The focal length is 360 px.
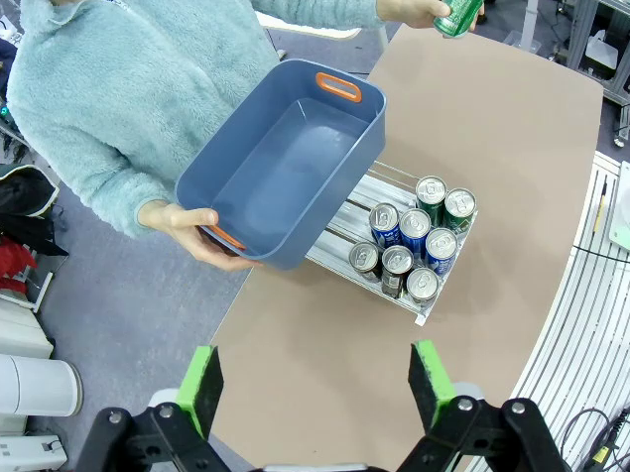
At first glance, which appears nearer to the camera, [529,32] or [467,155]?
[467,155]

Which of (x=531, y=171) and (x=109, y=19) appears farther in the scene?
(x=531, y=171)

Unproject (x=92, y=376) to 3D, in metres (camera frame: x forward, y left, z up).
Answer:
(1.867, 1.440, -0.905)

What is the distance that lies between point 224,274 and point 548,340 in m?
1.536

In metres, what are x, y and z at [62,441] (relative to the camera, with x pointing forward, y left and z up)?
(1.775, 1.820, -1.472)

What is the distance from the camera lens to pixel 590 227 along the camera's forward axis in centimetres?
69.8

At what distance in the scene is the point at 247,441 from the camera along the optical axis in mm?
663

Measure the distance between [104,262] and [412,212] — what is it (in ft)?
7.306

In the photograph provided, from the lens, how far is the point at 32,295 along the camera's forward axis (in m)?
2.262

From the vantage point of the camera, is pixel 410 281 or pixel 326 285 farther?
pixel 326 285

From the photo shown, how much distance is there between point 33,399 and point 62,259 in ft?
3.918

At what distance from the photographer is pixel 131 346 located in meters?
1.853

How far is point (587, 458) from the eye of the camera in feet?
1.728

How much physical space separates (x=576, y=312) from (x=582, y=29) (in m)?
1.463

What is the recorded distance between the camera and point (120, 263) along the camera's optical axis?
6.798 ft

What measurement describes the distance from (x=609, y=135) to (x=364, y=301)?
1.803 metres

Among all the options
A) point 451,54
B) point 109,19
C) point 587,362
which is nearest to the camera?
point 109,19

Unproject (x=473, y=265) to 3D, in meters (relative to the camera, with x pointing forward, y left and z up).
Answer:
(0.645, -0.308, -0.057)

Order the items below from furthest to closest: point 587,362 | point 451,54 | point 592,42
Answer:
1. point 592,42
2. point 451,54
3. point 587,362

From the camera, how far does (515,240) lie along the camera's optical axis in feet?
2.078

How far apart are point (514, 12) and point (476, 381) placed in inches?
98.03

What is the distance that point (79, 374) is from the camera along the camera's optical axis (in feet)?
6.239

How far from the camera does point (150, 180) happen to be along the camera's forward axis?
0.579 m
